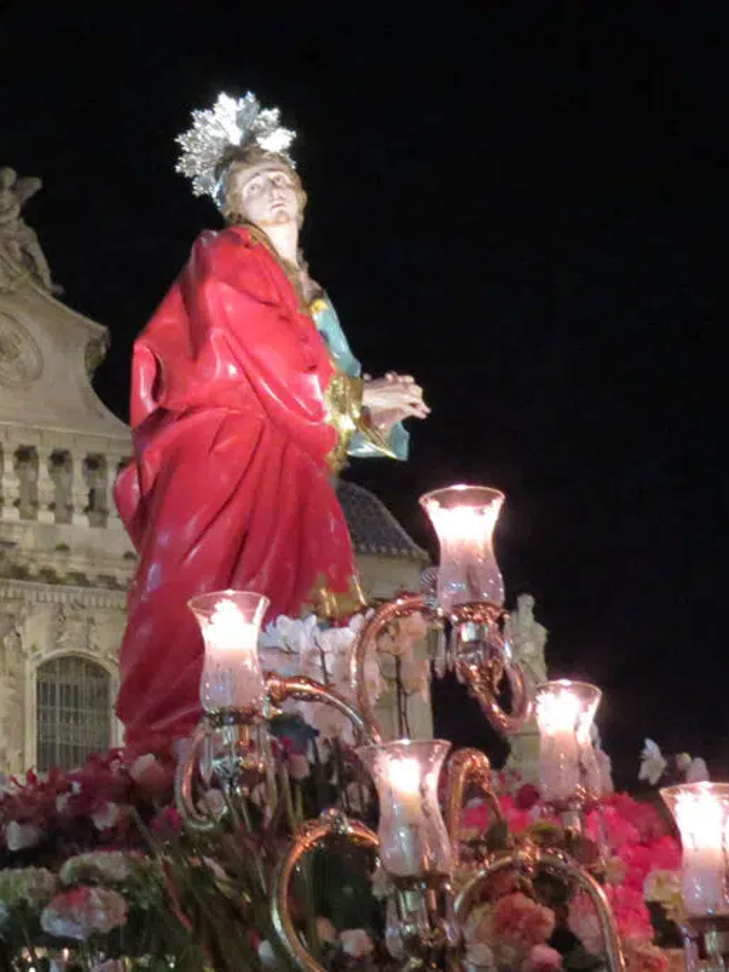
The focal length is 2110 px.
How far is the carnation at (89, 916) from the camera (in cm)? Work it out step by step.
Edge pixels: (40, 914), (128, 914)
True span ~ 21.7 cm
Span in the image = 128 - 40 = 88 px
Distance = focal length * true span / span in the image = 2110 * 21.7 / 88 = 520.3 cm
